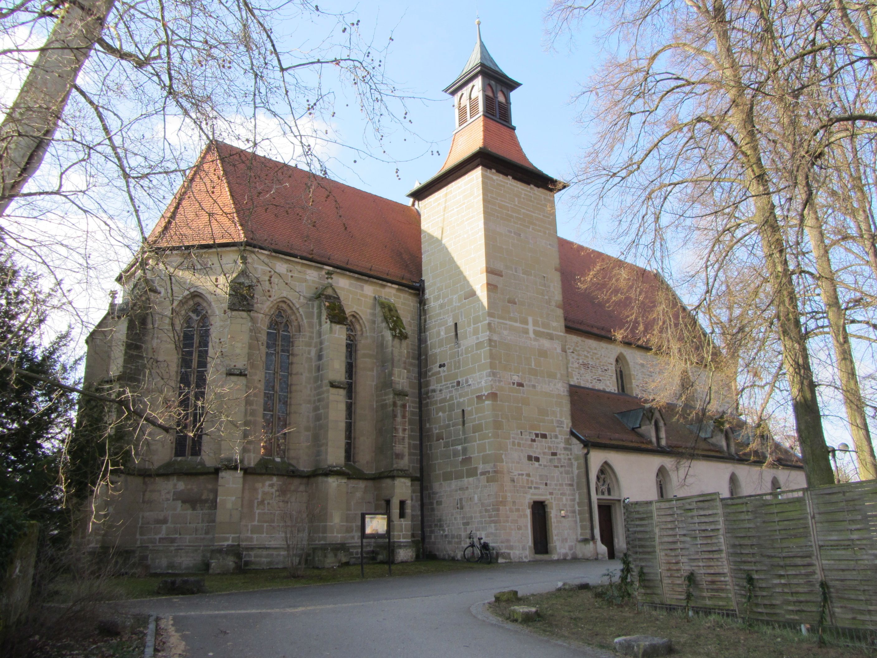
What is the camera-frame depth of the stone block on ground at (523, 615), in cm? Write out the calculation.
Edges: (509, 614), (538, 614)
True size across the line of sight: about 36.8 cm
Size in pixels = 538 - 509 = 29 px
Focal length: about 670 px
Distance = focal length * true size / size in pixels = 670 * 36.8 / 29 = 850.2 cm
